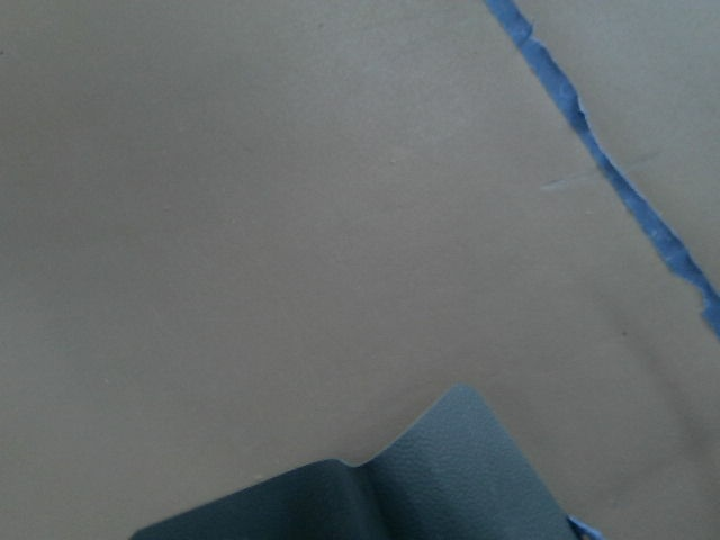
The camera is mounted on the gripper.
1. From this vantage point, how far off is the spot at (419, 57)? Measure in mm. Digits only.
232
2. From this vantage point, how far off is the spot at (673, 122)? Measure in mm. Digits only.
213
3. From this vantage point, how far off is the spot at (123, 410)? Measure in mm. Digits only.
236
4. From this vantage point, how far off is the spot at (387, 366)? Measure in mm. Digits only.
220
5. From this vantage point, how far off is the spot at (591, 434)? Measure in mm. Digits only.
205
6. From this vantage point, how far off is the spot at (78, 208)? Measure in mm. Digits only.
250
